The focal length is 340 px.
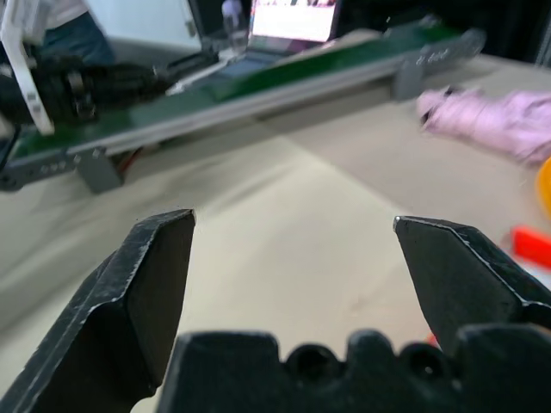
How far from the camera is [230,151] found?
49.9 centimetres

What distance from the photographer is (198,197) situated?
426 mm

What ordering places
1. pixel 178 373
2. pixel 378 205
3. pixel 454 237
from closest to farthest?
pixel 178 373, pixel 454 237, pixel 378 205

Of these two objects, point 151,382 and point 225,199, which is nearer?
point 151,382

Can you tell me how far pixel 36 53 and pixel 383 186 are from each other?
372mm

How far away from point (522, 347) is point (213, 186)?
1.342 ft

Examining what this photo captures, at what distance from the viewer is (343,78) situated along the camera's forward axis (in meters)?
0.482

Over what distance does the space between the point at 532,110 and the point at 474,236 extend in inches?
16.31

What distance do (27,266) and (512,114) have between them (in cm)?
57.4

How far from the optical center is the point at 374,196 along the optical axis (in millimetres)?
374

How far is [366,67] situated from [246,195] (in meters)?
0.258

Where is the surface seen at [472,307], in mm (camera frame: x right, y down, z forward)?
(41, 21, 69)

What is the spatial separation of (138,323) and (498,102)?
18.33 inches

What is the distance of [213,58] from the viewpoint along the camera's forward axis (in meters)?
1.054

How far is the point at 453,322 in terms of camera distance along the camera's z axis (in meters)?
0.075

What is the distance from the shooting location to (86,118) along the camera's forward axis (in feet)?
1.147

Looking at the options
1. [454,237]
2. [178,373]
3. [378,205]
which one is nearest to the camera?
[178,373]

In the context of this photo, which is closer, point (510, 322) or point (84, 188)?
point (510, 322)

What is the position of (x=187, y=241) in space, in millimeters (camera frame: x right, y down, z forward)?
(-24, 10, 97)

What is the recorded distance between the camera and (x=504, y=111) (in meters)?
0.381

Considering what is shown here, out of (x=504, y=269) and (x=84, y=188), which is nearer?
(x=504, y=269)

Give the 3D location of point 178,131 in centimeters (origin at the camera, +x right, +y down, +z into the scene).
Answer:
(-12.5, -10.1, 45.9)

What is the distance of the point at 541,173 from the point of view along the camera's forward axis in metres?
0.329
